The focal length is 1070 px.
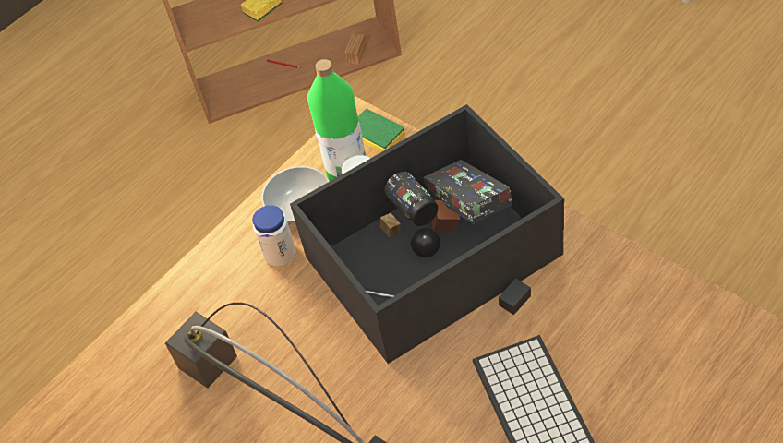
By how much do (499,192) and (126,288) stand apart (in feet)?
4.83

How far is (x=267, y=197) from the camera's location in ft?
7.13

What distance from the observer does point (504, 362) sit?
1.89 metres

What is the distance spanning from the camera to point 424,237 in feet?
6.66

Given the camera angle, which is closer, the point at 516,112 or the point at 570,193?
the point at 570,193

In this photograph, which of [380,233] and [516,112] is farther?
[516,112]

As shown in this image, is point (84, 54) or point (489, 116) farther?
point (84, 54)

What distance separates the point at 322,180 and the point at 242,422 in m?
0.54

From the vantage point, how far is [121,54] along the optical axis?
12.063 feet

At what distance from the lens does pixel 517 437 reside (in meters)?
1.80

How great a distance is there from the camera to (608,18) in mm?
3506

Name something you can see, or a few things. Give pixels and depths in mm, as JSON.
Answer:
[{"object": "ball", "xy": [425, 243], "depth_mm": 2027}, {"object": "box", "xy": [468, 191], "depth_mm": 1985}]

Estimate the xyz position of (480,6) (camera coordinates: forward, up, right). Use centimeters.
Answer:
(361.4, 72.5, 30.1)

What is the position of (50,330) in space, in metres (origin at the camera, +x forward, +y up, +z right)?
(2.994, -0.306, -0.954)

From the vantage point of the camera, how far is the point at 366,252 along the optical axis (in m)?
2.09

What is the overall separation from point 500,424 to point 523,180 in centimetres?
45.9

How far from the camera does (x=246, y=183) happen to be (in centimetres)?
324.8

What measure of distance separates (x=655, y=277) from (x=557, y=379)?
0.29m
